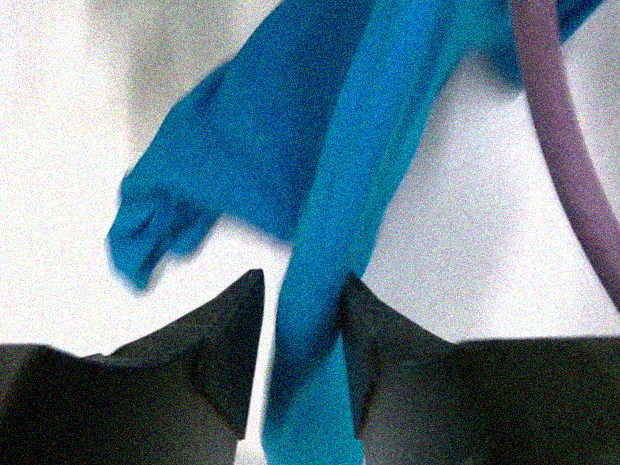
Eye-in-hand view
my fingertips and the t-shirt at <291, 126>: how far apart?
205 mm
